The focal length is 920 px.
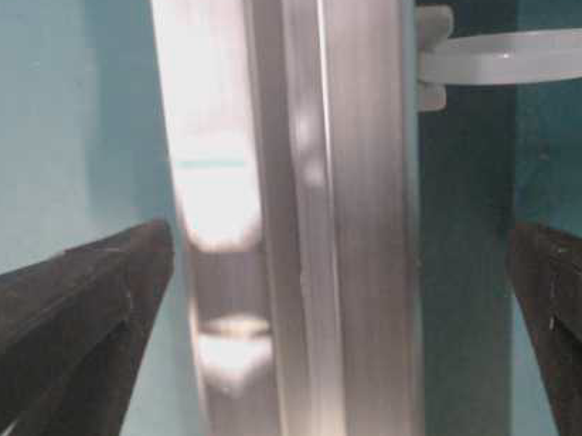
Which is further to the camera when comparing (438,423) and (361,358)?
(438,423)

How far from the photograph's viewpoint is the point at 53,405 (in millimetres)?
128

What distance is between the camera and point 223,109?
121mm

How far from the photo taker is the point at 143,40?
16.2 centimetres

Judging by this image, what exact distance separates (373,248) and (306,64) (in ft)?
0.09

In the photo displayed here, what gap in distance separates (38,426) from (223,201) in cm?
3.9

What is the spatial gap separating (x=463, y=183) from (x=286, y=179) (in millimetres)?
55

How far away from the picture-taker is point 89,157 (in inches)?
6.73

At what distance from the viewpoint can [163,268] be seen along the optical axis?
0.15m

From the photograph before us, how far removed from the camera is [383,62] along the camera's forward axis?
11.8cm

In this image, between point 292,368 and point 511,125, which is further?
point 511,125

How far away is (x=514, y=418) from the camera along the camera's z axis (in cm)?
19.0

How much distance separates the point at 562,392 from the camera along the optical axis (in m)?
0.13

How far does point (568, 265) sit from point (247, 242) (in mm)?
44

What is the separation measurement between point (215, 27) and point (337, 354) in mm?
49

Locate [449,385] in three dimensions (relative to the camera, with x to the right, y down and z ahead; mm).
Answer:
(32, 34, 187)

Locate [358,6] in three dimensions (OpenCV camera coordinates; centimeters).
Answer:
(0.9, -2.7, 11.6)

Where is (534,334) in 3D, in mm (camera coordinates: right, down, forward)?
(38, 18, 143)

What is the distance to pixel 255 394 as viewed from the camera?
135 mm

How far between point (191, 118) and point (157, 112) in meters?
0.05

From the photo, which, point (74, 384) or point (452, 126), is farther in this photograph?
point (452, 126)
